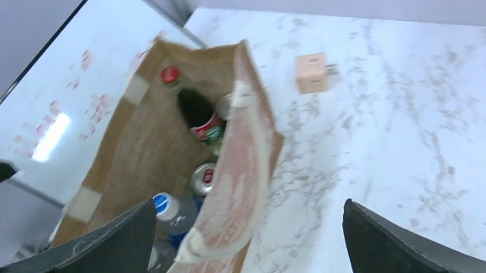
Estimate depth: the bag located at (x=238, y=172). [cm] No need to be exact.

39 cm

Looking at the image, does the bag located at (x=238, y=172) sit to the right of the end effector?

nope

